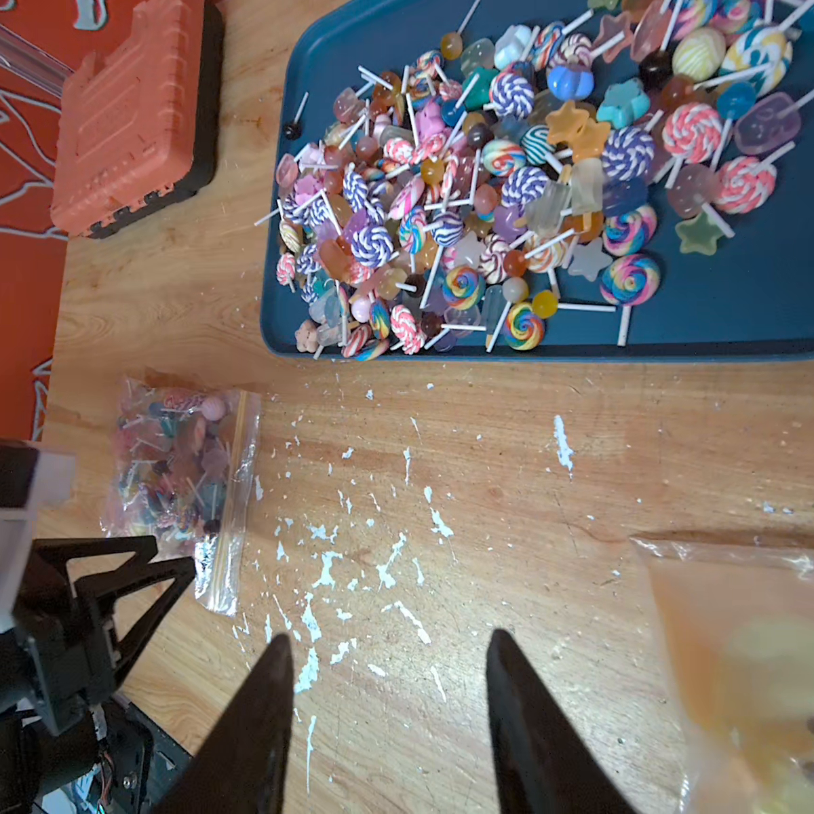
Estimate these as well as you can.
### Give the distance from the end effector fingertips to the blue tray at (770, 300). Tell me briefly.
Around 22.4 centimeters, I'd say.

